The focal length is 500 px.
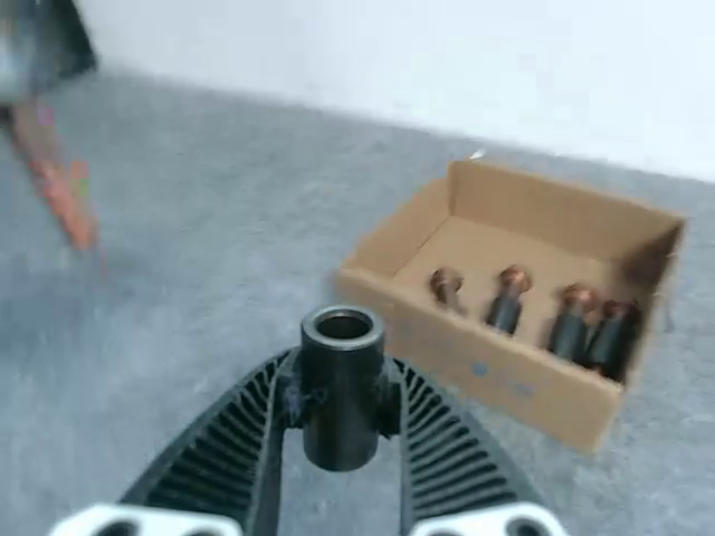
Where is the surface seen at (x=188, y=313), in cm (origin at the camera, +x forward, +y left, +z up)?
(33.5, 12.1, -3.0)

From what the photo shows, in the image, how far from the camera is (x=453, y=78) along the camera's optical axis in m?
0.472

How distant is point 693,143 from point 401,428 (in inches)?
16.52

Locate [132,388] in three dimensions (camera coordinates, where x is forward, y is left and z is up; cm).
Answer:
(29.0, 13.7, -6.8)

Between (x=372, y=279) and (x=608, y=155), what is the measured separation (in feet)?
0.957

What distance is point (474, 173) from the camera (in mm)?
361

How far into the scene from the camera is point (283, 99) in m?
0.588

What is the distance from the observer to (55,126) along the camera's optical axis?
575mm

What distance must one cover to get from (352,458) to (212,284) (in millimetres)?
262

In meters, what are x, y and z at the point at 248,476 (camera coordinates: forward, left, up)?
(0.086, 0.021, -0.035)

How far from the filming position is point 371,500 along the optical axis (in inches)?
9.22

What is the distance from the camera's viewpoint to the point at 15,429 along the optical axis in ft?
0.896

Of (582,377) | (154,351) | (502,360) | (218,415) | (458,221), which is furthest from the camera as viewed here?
(458,221)

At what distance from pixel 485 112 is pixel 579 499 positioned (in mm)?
354

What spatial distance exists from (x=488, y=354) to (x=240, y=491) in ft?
0.586

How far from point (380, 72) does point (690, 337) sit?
363 mm

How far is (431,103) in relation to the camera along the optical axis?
497mm

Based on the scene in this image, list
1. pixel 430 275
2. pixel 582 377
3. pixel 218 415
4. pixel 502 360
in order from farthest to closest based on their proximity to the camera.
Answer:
pixel 430 275 > pixel 502 360 > pixel 582 377 > pixel 218 415

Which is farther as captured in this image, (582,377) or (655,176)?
(655,176)

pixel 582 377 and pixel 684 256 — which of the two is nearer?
pixel 582 377

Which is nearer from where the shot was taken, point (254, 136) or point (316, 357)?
point (316, 357)

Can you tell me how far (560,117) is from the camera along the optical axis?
1.462ft

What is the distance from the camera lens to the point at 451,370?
0.884 ft
